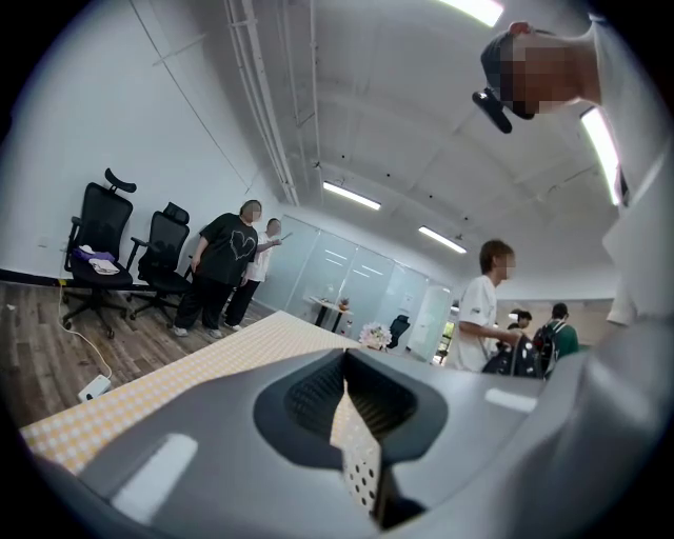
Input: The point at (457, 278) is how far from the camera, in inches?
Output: Around 156.8 inches
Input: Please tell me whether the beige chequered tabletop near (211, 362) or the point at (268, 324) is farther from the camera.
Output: The point at (268, 324)
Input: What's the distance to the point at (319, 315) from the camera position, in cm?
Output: Around 297.5 centimetres
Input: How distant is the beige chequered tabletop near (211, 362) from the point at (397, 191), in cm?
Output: Around 360.0 centimetres
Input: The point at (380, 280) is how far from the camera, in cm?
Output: Around 376.8 centimetres
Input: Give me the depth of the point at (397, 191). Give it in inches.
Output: Around 117.8 inches
